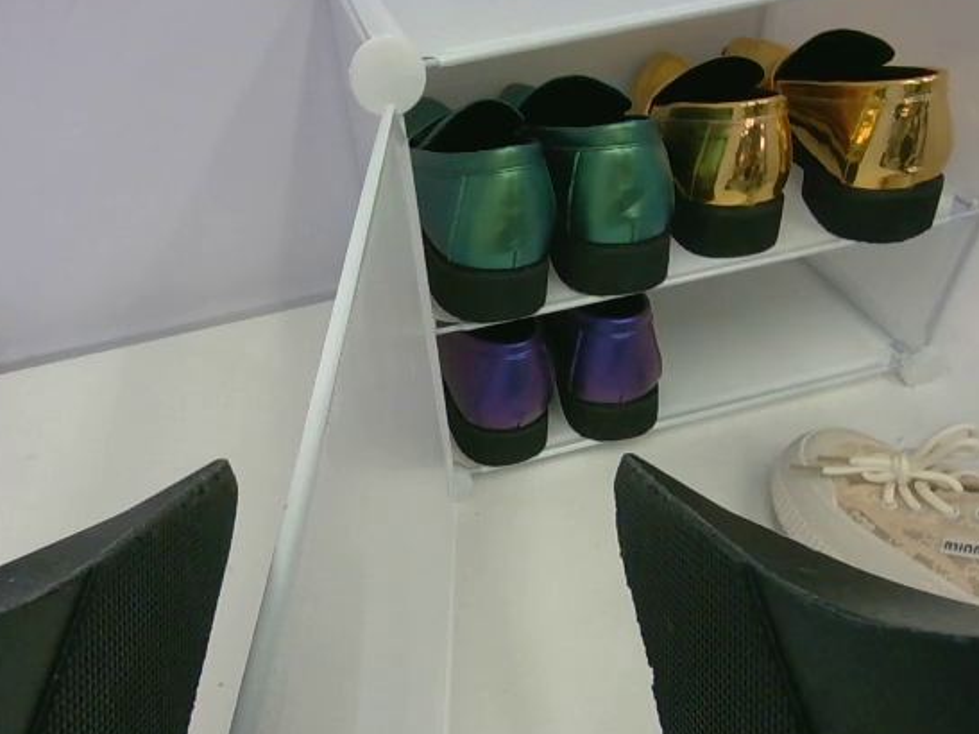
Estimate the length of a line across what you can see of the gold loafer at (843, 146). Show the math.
Actual size ≈ 14.6 cm
Endpoints: (833, 30), (851, 239)
Size in the image = sqrt((851 - 833)^2 + (239 - 30)^2) = 210 px
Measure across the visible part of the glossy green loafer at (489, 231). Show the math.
Actual size ≈ 14.1 cm
Endpoints: (472, 105), (502, 319)
Size in the image = sqrt((502 - 472)^2 + (319 - 105)^2) = 216 px
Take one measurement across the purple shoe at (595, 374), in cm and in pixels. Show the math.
Actual size ≈ 7.8 cm
Endpoints: (558, 382), (661, 360)
Size in the image = sqrt((661 - 558)^2 + (382 - 360)^2) = 105 px
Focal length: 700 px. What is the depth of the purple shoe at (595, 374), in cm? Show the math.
Distance = focal length * actual size / size in the image = 700 * 7.8 / 105 = 52.0 cm
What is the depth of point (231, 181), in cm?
65.7
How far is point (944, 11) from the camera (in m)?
0.45
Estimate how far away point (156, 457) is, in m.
0.61
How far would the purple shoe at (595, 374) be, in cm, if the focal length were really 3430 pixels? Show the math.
Distance = focal length * actual size / size in the image = 3430 * 7.8 / 105 = 254.8 cm
